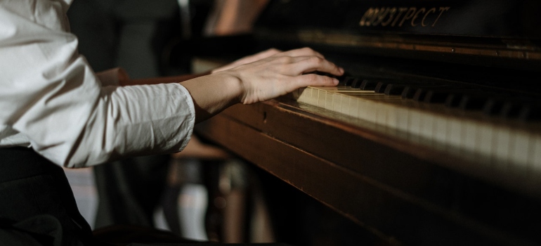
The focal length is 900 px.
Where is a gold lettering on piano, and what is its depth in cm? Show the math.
Location: (402, 16)
Opposite edges: (360, 18), (448, 10)
Span in pixels = √((448 - 360)² + (18 - 10)²) = 88 px
Physical span ≈ 14.0 cm
Distance from the camera = focal length × physical span / span in pixels = 900 × 14.0 / 88 = 143.2 cm
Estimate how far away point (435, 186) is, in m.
0.991
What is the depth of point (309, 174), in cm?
122.5
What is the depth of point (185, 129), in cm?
115.9
